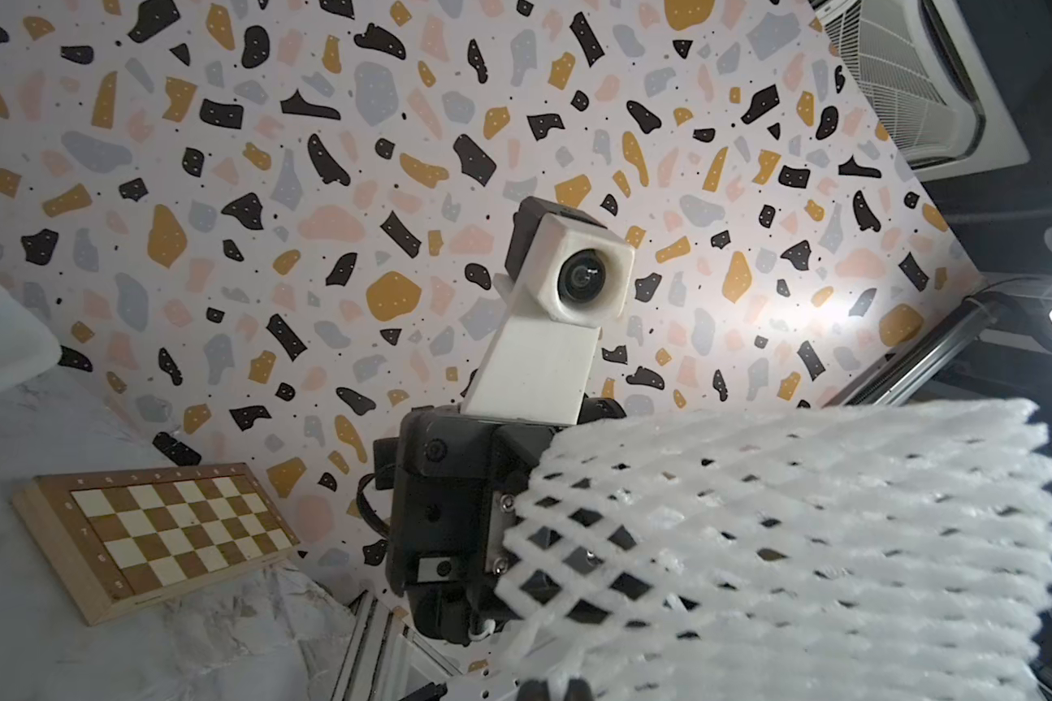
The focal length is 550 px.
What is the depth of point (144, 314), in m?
0.63
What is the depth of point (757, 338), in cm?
76.5
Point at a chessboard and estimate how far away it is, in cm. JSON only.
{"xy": [141, 536], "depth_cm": 47.9}
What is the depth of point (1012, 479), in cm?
10.4
